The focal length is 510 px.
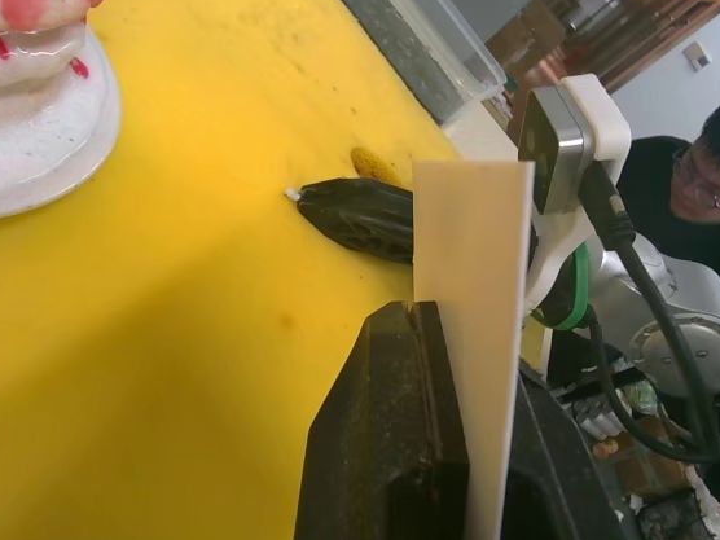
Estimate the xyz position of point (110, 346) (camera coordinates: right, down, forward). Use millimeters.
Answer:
(-63, 19, 132)

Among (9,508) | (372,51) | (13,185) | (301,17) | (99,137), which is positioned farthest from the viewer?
(372,51)

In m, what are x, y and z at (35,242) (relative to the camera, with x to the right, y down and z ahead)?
(-0.083, -0.007, 0.134)

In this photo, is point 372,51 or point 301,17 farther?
point 372,51

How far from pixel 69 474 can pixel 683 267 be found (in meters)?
0.291

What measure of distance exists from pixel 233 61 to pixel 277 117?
0.032 m

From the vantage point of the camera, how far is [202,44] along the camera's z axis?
9.06 inches

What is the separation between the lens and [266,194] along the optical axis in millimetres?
206

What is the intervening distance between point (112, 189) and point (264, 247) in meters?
0.054

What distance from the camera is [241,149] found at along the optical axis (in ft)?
0.690

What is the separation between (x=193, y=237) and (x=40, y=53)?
0.064 metres

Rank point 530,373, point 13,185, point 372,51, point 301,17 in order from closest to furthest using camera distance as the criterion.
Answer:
1. point 530,373
2. point 13,185
3. point 301,17
4. point 372,51

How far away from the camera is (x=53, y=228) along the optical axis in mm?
140

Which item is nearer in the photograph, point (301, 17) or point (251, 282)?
point (251, 282)

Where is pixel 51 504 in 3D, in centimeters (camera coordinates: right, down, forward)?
(-6.3, 4.8, 10.6)

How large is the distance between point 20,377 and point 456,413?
10.1 centimetres

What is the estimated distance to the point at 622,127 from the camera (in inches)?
6.93

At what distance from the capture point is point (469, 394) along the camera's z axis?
6.2 centimetres

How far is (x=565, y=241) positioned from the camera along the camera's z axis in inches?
8.22

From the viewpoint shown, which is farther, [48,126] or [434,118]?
[434,118]

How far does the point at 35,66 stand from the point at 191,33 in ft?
0.389

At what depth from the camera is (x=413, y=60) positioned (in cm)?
39.8

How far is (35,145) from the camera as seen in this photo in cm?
13.5
